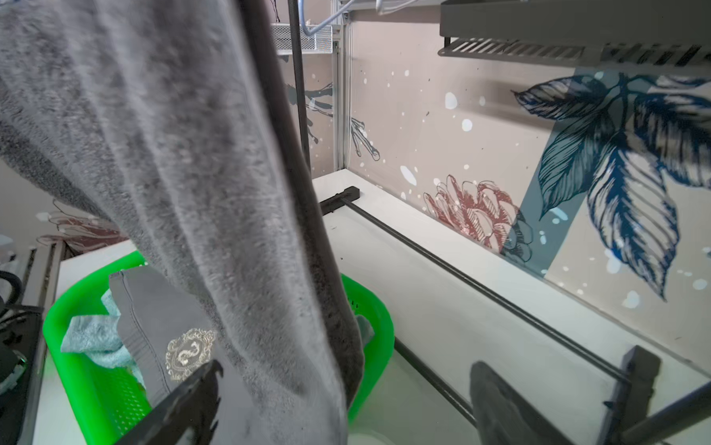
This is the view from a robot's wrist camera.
Report the depth value at the spot at <506, 247>. Tell me briefly.
Answer: That's 58.7 cm.
Calculate the distance from the spot at <133, 288> to the spot at <506, 247>. Tell me briefly.
Answer: Approximately 65.1 cm.
Verify: the spot at <550, 176> has smaller depth from the camera than the spot at <484, 435>. Write 1 for yes and 0 for no.
Answer: 0
Checking: how far is the spot at <494, 39> from my camera right now? Tell me briefly.
Answer: Depth: 34.7 cm.
how about the spot at <497, 354>, is it farther than 20 cm from the camera
Write 1 for yes and 0 for no.
Answer: 1
What depth would a depth sensor at the camera report for the spot at <138, 345>? Tell me briefly.
Answer: Looks like 26.7 cm.
Depth of the spot at <133, 288> from the viewer? Tell me briefly.
Answer: It's 30.3 cm away.
what's the real distance the spot at <484, 435> to the spot at <550, 176>
Tell me briefly.
Answer: About 53.2 cm.
